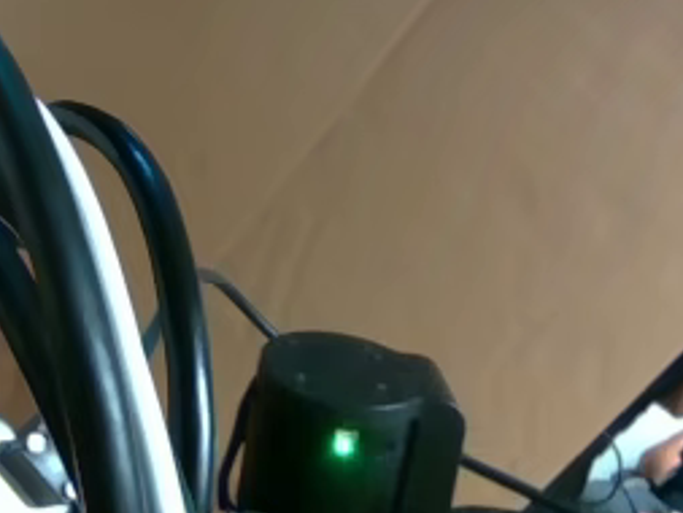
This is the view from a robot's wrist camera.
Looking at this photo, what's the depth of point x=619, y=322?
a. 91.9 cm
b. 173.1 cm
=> a. 91.9 cm
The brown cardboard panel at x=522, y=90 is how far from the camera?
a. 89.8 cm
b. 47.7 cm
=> a. 89.8 cm
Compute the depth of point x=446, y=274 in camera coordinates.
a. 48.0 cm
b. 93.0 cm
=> b. 93.0 cm
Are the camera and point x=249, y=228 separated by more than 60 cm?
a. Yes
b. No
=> a. Yes
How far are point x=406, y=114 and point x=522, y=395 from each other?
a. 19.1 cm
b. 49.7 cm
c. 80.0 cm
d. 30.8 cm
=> d. 30.8 cm
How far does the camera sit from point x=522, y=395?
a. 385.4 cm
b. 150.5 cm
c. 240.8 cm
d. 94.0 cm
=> d. 94.0 cm
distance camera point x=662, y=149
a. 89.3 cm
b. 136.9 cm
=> a. 89.3 cm
